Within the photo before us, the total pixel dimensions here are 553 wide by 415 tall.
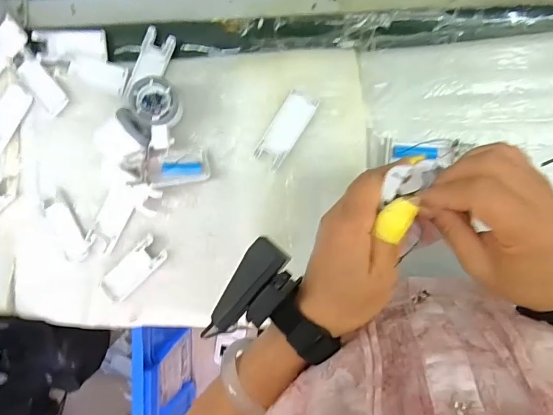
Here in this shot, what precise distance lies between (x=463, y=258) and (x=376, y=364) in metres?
0.093

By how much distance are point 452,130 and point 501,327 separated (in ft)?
0.955

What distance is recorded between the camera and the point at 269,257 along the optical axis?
285 millimetres

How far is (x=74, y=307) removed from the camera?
0.565 meters

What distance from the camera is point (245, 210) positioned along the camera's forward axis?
52.1 cm

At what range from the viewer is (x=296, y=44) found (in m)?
0.509

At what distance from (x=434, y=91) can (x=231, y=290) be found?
14.22 inches

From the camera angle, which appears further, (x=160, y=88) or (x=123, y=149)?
(x=123, y=149)

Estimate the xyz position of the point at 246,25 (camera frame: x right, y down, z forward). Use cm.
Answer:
(-3.9, -23.6, 52.1)

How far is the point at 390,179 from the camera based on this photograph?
0.258 m

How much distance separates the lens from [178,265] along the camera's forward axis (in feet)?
1.776

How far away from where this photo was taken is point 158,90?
0.487 m

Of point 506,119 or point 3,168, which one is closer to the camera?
point 506,119

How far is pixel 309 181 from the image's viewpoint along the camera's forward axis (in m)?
0.509

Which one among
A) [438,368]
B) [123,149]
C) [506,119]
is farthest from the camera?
[123,149]

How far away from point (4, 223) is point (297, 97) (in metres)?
0.458

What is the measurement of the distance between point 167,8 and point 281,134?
0.783 ft

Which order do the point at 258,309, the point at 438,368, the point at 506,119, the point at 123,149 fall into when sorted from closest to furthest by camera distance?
the point at 438,368 → the point at 258,309 → the point at 506,119 → the point at 123,149

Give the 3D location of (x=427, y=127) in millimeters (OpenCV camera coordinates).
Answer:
(183, -96, 485)

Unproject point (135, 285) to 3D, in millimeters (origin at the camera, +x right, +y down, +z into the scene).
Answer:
(-193, 106, 547)

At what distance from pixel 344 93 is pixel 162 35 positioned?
0.253 m

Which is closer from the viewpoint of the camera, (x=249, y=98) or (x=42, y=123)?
(x=249, y=98)

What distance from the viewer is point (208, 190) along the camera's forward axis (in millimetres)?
532
